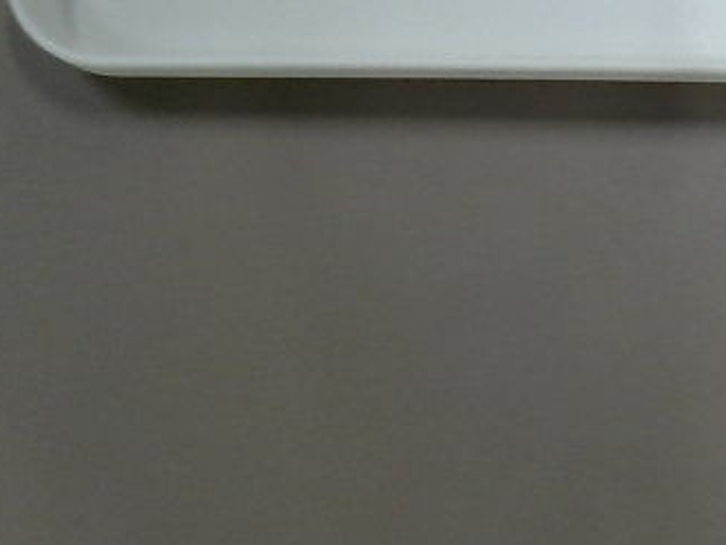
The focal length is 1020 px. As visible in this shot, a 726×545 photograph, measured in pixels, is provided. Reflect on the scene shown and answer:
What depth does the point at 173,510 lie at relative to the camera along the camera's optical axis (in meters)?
0.28

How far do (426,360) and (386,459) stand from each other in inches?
1.12

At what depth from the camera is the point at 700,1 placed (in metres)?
0.28

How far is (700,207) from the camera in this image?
0.888ft

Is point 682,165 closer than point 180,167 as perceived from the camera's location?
Yes

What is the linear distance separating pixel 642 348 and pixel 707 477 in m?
0.04

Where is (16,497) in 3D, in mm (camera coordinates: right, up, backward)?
(-92, -61, -284)

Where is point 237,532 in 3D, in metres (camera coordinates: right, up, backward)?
(-0.033, -0.068, -0.270)

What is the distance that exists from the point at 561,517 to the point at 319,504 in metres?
0.06

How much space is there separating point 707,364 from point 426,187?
0.09 metres

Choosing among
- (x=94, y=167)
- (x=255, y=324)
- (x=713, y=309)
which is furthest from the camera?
(x=94, y=167)

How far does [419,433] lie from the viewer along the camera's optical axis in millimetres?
268

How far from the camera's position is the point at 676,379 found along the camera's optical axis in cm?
25.9

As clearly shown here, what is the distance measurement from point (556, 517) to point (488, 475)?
0.069ft

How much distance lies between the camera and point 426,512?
26.2cm

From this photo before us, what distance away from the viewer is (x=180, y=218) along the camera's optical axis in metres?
0.30

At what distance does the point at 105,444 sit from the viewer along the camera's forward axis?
0.931 ft

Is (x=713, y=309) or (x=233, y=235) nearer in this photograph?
(x=713, y=309)

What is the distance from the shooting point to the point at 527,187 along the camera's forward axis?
281 millimetres

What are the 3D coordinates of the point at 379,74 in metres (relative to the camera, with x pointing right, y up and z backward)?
(0.005, 0.055, -0.293)

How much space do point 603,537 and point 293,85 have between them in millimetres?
153

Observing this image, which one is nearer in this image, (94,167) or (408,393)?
(408,393)

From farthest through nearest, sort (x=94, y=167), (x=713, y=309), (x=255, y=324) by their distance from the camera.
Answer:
(x=94, y=167) > (x=255, y=324) > (x=713, y=309)
